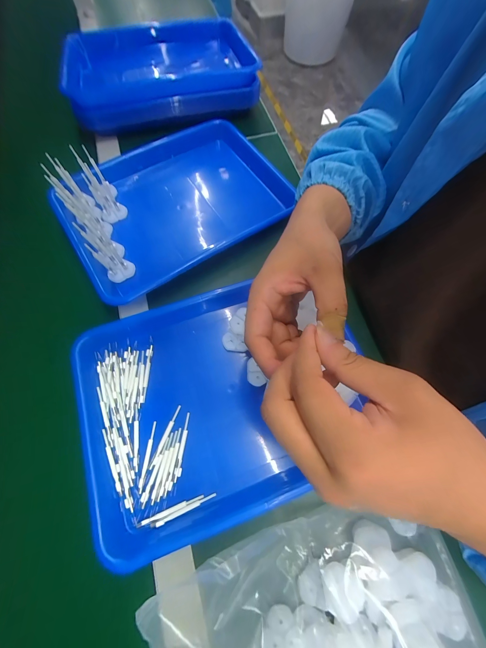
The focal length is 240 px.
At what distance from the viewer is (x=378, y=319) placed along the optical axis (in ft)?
0.945

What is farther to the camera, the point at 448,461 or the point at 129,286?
the point at 129,286

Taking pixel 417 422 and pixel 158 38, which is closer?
pixel 417 422

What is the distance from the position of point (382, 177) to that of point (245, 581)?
0.410m

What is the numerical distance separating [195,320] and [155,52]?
58.9 cm

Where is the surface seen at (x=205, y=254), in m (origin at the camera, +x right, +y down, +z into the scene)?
(-0.052, -0.098, 0.340)

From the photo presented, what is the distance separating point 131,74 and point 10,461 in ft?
3.111

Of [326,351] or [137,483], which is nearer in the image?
[326,351]

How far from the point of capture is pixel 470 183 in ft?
0.633

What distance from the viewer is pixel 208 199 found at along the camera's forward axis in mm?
397

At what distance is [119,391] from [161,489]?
118 millimetres

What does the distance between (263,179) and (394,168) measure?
22.5cm

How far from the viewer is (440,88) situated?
0.195 metres

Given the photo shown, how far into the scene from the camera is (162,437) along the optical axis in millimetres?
278

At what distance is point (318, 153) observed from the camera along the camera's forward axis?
273 mm

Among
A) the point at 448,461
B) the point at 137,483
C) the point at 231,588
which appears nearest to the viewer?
the point at 448,461

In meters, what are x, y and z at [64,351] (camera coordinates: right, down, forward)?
(-0.516, 0.079, 0.700)

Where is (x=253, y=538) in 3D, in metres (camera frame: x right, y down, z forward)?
(0.010, 0.205, 0.230)

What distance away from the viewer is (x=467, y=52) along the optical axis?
0.174m

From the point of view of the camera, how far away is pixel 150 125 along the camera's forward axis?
0.447 m

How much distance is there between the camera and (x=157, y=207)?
15.78 inches

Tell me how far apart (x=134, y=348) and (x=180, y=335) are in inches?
2.37

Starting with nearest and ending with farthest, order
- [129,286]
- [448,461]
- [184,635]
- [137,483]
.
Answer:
[448,461] < [184,635] < [137,483] < [129,286]
